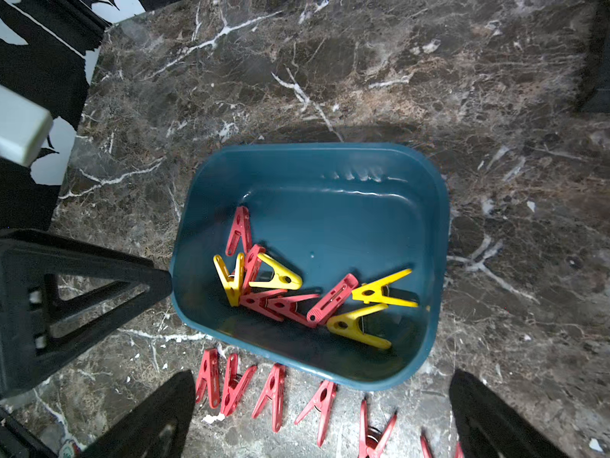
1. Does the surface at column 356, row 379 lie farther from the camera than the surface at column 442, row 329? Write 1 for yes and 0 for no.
0
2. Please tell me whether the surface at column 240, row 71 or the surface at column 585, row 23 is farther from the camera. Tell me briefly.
The surface at column 240, row 71 is more distant.
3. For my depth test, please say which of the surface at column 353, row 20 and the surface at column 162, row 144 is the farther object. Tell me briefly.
the surface at column 162, row 144
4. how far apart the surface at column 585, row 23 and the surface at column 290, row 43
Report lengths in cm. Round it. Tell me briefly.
Around 30 cm.
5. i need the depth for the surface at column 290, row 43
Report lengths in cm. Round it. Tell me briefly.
It's 35 cm away.
